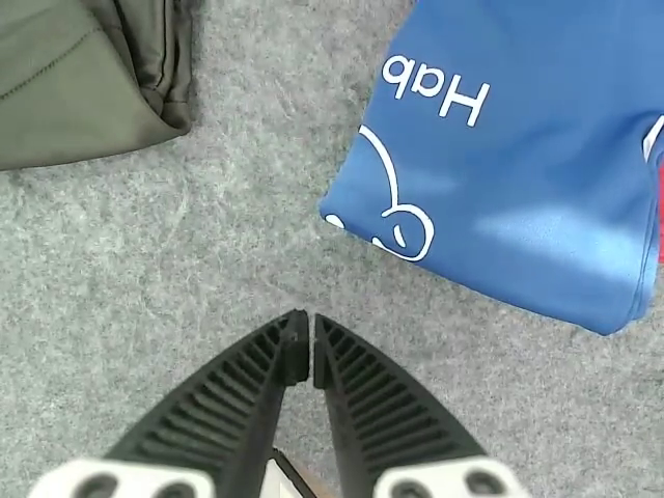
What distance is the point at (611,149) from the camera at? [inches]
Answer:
roughly 8.1 inches
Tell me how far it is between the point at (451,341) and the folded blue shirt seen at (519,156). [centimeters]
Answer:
roughly 11.7 centimeters
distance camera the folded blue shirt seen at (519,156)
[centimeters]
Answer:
roughly 21.0 centimeters
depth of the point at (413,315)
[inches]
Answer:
roughly 10.7 inches
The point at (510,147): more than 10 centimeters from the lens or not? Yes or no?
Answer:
yes
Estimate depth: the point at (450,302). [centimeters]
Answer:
roughly 27.4 centimeters
